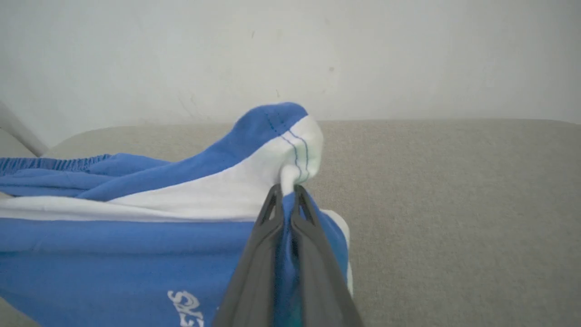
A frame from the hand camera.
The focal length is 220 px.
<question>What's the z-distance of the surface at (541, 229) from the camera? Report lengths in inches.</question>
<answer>About 7.7 in.</answer>
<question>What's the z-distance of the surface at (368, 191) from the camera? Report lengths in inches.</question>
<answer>About 9.9 in.</answer>
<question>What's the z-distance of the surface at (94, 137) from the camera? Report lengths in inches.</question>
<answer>About 18.3 in.</answer>
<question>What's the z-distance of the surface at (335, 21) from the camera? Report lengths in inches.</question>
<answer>About 16.0 in.</answer>
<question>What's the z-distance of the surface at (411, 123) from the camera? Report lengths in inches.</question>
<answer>About 13.6 in.</answer>
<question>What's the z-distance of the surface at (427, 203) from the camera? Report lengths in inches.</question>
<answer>About 9.1 in.</answer>
